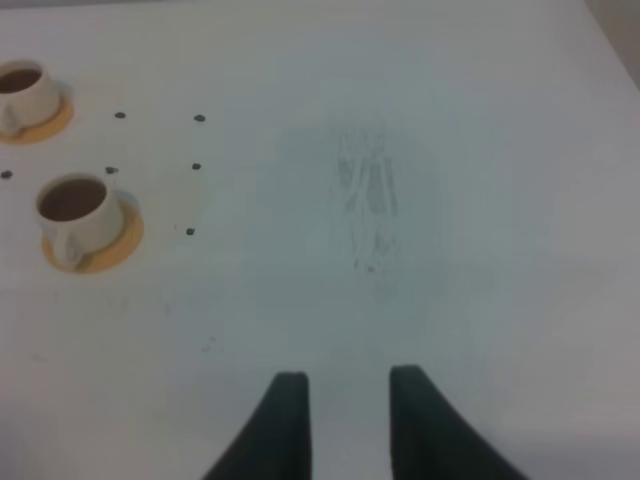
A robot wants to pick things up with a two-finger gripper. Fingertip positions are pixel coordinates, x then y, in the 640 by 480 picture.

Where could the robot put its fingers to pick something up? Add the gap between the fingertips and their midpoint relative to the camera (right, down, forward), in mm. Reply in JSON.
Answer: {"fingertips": [[33, 247], [136, 204]], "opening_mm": 77, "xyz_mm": [-172, -14, 450]}

